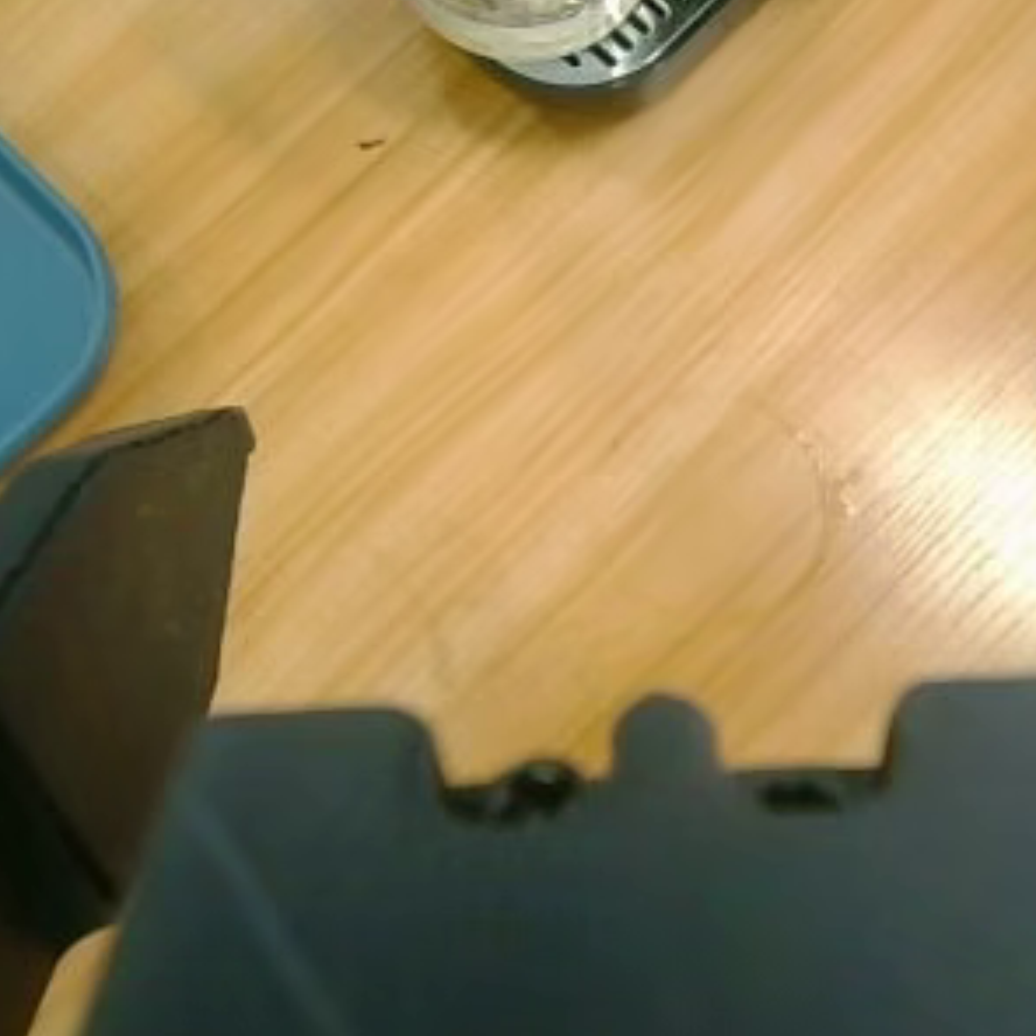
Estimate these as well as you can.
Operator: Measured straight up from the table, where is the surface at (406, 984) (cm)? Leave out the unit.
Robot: 20.3
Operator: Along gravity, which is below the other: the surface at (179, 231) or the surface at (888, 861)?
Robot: surface at (179, 231)
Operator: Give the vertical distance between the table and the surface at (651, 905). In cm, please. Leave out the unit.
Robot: 20.1
